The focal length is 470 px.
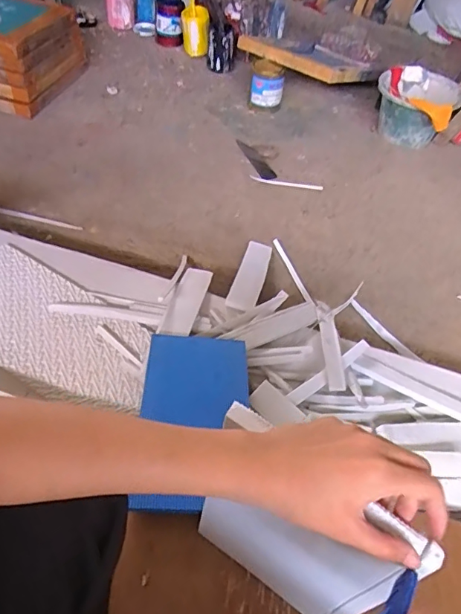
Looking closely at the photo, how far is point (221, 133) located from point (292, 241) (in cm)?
51.9

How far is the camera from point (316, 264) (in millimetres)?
1090

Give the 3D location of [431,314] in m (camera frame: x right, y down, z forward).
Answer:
(0.427, 0.016, 1.014)

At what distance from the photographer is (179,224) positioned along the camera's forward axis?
1.12 meters

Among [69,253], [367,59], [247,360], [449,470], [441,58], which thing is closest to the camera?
[449,470]

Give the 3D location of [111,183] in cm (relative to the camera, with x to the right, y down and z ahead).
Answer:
(-30.5, -31.9, 120.9)

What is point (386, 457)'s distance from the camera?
30.2 cm

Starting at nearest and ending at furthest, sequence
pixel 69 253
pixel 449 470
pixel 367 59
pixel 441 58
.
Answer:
pixel 449 470 → pixel 69 253 → pixel 367 59 → pixel 441 58

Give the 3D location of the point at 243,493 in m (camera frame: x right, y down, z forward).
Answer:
(0.008, 0.114, 0.292)

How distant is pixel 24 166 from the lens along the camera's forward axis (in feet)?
4.00

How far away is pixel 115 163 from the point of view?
1288 millimetres

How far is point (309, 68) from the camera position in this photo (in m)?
1.48

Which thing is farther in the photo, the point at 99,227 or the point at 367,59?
the point at 367,59

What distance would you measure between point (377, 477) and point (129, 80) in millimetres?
1636

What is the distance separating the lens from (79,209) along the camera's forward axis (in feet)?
3.66

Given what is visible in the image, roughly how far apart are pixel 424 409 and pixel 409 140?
958 millimetres

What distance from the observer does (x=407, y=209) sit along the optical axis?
124.0cm

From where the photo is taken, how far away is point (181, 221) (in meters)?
1.13

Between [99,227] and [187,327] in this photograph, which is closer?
[187,327]

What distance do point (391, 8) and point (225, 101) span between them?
1120 mm

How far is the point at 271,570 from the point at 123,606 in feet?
0.55

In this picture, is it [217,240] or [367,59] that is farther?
[367,59]

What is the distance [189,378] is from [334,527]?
444 mm
